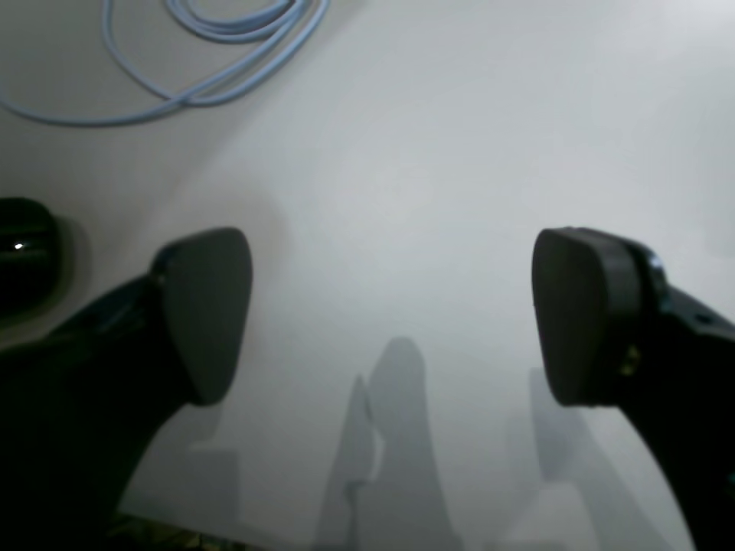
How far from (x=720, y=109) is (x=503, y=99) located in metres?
0.105

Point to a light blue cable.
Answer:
[155,92]

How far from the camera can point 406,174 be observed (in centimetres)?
22.1

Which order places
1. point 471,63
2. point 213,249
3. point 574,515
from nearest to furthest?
point 213,249 → point 574,515 → point 471,63

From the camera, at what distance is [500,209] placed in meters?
0.204

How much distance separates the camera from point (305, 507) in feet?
0.638

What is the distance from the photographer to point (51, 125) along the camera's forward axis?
0.929 feet

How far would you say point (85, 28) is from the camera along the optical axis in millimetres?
299

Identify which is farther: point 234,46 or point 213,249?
point 234,46

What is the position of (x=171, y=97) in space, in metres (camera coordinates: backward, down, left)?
(-0.269, -0.111, 0.121)

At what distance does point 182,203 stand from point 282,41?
118mm

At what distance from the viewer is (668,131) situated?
193mm

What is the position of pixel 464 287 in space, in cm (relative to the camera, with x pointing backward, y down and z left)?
(-20.0, 0.6, -4.8)

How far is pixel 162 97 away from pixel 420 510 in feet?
0.912

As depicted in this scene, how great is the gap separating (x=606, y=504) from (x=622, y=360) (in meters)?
0.138

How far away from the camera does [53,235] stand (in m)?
0.237

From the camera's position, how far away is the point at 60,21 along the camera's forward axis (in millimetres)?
307

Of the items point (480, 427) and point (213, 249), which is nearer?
point (213, 249)
